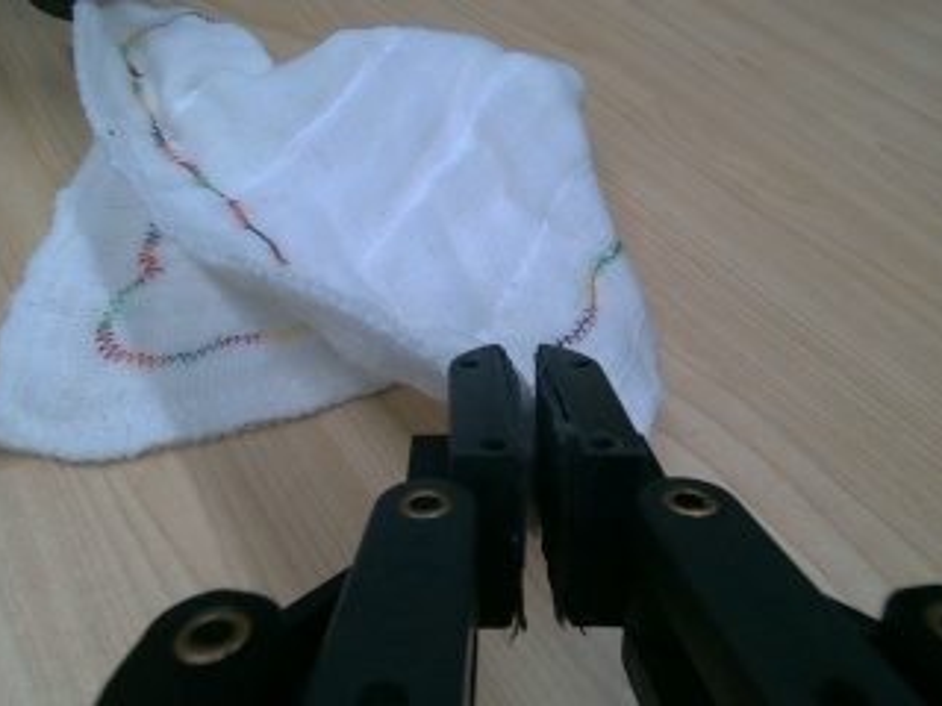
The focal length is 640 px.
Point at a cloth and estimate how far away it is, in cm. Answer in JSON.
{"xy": [331, 222], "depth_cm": 18.6}
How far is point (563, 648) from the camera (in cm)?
13.9
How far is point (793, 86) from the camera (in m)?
0.29
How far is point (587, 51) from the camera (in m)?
0.29
